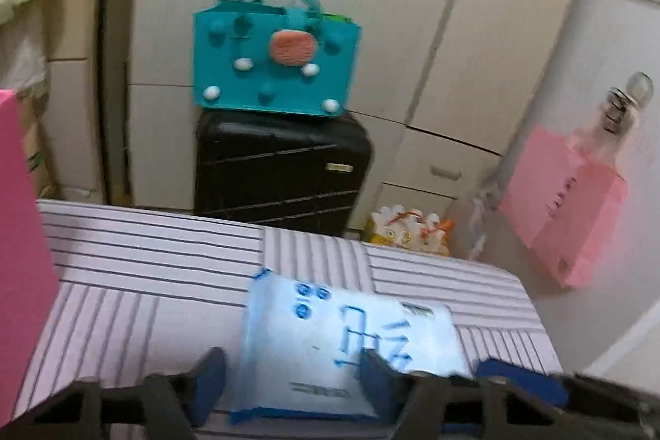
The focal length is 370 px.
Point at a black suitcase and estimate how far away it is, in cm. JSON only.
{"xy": [287, 171], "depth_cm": 69.8}
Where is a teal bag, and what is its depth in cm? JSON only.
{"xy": [260, 56], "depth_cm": 57.5}
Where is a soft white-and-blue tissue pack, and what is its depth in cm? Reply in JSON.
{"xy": [306, 335], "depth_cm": 16.8}
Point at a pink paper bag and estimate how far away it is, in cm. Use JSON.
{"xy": [562, 200], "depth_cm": 62.2}
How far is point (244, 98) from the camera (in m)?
0.636
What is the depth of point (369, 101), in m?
0.822
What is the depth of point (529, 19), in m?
0.613
